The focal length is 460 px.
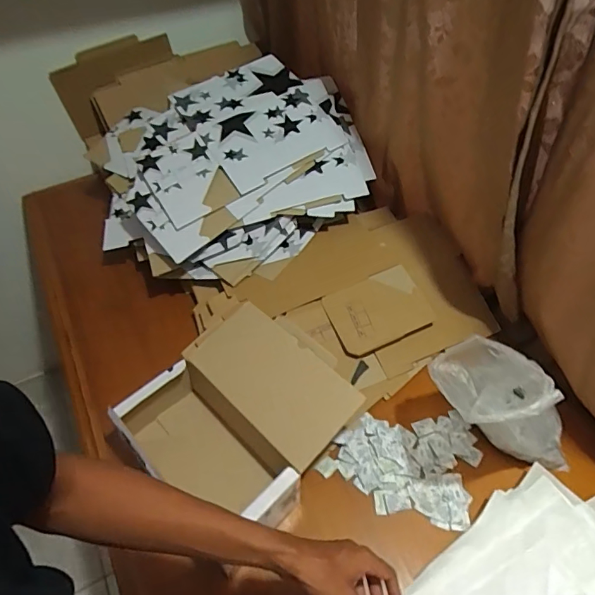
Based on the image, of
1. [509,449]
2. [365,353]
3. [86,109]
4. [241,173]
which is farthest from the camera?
[86,109]

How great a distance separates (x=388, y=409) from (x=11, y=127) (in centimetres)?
107.9

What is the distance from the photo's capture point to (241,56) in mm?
1237

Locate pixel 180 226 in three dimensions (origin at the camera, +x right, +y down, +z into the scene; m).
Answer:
(-0.226, -0.138, 0.895)

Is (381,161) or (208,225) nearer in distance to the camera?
(208,225)

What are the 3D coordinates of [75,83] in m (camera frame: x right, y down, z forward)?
(-0.509, -0.491, 1.060)

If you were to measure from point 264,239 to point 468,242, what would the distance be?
40.7cm

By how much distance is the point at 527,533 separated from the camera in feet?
2.16

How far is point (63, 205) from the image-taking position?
3.838 ft

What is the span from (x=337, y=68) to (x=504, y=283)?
0.63 m

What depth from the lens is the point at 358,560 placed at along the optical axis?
0.50m

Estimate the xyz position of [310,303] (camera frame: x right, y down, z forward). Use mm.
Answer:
(26, 12, 879)

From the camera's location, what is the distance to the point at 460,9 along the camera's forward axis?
658mm

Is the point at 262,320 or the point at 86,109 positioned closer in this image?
the point at 262,320

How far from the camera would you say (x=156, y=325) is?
0.96 m

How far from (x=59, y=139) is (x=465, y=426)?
112.5 centimetres

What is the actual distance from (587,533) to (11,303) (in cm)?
134.4

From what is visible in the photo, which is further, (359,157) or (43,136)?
(43,136)

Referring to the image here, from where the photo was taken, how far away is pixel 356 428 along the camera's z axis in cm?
78.5

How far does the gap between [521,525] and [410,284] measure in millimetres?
441

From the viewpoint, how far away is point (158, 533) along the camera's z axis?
449 millimetres

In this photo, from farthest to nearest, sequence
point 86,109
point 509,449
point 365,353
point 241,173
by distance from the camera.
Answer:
point 86,109 > point 241,173 > point 365,353 > point 509,449

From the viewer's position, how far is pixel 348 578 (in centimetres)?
48.7
